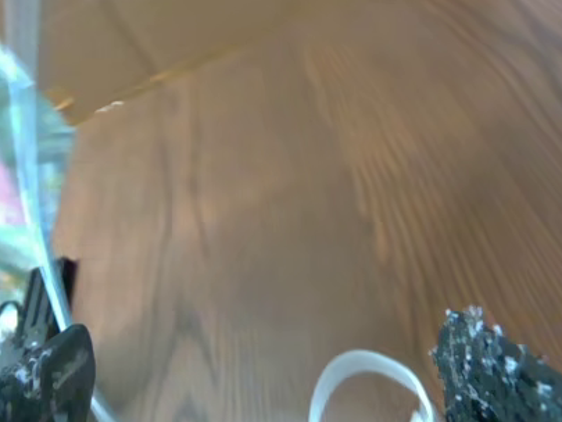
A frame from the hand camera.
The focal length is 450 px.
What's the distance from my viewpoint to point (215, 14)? 75.4 cm
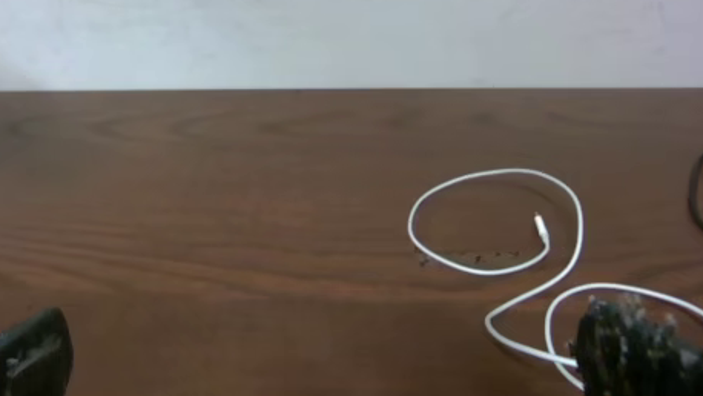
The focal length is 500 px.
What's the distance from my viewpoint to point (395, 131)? 51.5 cm
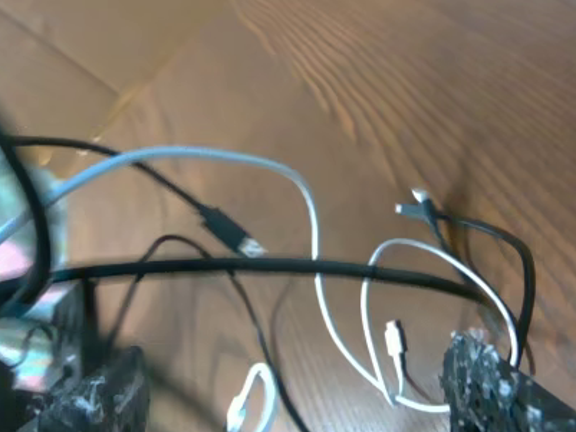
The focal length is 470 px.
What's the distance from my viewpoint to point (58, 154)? 89.6 cm
